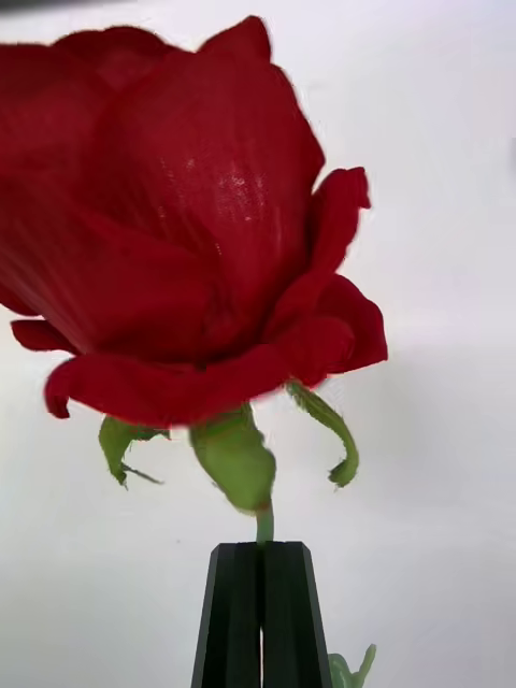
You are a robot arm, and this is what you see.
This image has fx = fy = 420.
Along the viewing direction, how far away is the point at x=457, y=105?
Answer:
The estimated depth of the point at x=457, y=105 from the camera is 25.4cm.
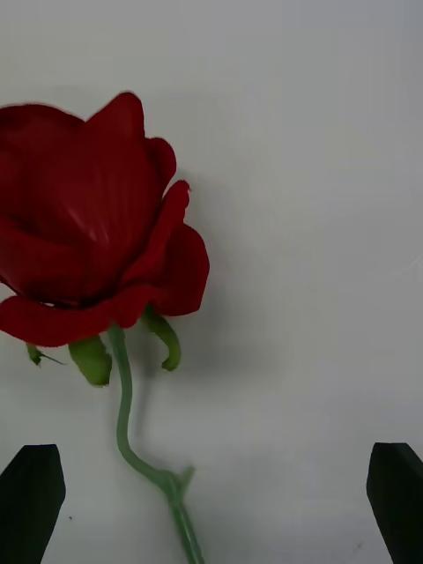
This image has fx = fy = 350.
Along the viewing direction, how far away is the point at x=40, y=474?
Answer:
The estimated depth of the point at x=40, y=474 from the camera is 8.6cm.
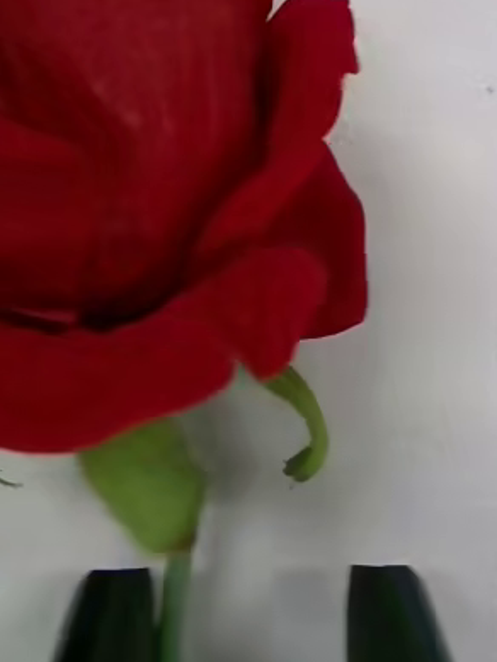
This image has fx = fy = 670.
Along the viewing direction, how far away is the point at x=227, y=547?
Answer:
The estimated depth of the point at x=227, y=547 from the camera is 11.4cm.
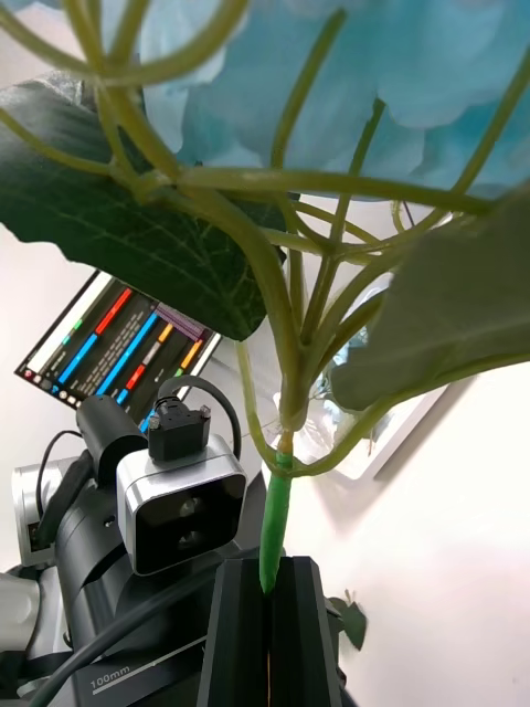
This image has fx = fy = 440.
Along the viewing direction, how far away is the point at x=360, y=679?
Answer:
The estimated depth of the point at x=360, y=679 from the camera is 49.8cm.
